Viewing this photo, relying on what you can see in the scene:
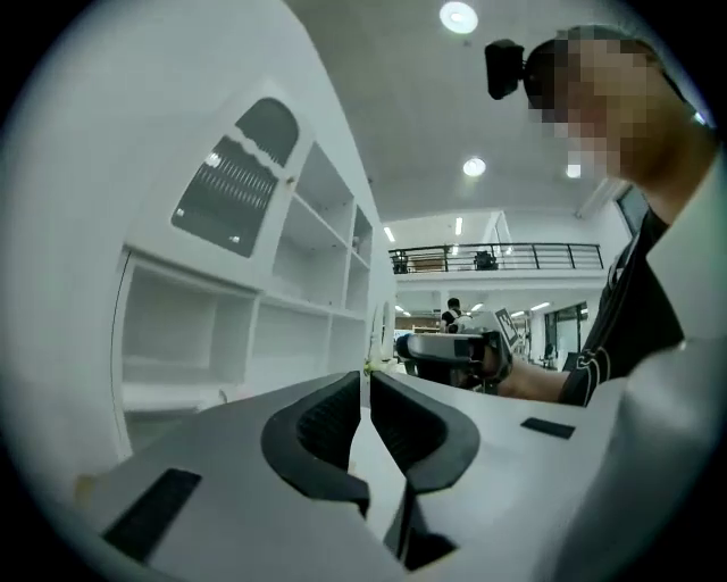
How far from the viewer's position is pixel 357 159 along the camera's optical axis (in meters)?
1.67

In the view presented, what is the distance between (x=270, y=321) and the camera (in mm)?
715

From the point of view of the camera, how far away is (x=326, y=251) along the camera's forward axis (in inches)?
34.50

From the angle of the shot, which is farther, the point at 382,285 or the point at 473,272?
the point at 473,272

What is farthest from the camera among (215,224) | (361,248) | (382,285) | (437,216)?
(437,216)

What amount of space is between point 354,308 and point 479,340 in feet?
3.03

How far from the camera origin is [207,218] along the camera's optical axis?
0.843ft

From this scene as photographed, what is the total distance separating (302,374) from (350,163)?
74.29 inches

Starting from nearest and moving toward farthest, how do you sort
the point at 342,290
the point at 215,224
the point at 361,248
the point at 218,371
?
the point at 215,224 → the point at 218,371 → the point at 342,290 → the point at 361,248

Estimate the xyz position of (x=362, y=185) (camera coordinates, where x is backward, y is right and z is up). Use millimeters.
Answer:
(-1795, 7, 1188)

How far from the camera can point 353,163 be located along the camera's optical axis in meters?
1.58

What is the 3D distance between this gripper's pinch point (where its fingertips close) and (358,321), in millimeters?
994

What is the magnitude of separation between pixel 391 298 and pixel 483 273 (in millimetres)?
3058

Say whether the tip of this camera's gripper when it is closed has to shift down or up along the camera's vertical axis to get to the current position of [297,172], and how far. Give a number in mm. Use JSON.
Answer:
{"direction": "up", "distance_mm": 430}

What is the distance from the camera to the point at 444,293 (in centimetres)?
448.2

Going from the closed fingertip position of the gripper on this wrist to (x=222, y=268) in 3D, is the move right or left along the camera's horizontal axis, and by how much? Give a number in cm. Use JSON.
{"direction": "left", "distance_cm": 29.2}

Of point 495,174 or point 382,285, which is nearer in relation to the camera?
point 382,285

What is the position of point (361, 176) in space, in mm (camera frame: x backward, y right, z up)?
(-1784, -6, 1307)

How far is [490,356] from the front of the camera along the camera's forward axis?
18.6 cm

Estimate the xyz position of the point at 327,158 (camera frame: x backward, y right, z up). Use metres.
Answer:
(-0.665, -0.157, 0.597)

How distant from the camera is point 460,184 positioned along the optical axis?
459.1cm

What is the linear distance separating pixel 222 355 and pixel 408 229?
23.607 feet

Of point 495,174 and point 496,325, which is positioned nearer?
point 496,325

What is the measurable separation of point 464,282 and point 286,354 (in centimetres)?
473.2

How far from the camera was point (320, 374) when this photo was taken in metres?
1.03

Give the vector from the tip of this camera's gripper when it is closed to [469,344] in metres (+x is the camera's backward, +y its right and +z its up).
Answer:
(-0.070, 0.120, -0.013)

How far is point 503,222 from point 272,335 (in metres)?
6.86
